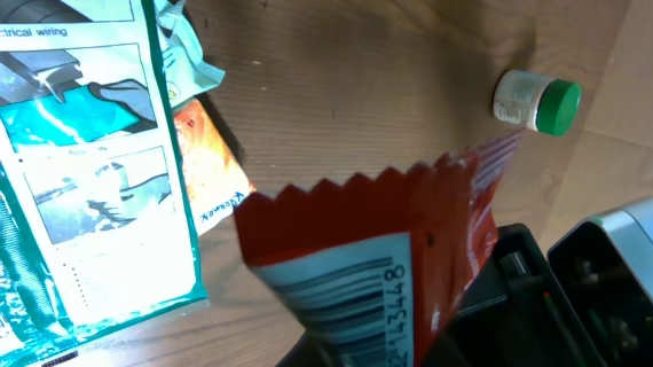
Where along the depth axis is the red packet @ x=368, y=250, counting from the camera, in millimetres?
Roughly 56 mm.
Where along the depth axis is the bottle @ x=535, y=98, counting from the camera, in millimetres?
Roughly 436 mm.
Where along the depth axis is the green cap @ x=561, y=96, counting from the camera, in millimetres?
Roughly 424 mm.
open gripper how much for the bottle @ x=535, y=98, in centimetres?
Roughly 6.2 cm.
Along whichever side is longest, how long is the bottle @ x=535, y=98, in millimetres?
Roughly 99 mm.
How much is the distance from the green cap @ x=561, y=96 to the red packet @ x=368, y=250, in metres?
Roughly 0.438 m.
